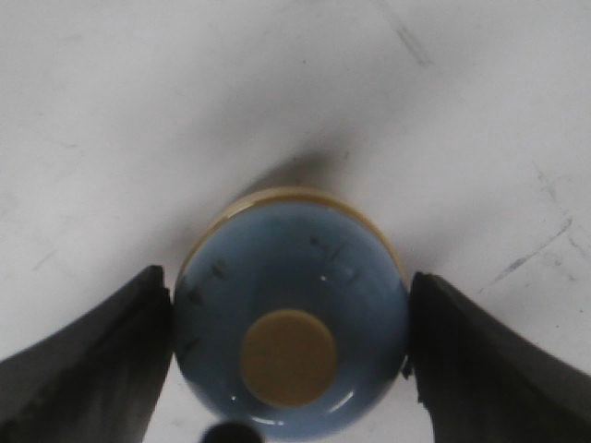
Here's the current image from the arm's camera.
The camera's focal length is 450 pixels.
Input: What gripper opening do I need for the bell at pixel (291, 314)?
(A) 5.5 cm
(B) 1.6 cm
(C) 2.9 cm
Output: (A)
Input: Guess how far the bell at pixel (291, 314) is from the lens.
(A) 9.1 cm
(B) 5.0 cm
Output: (A)
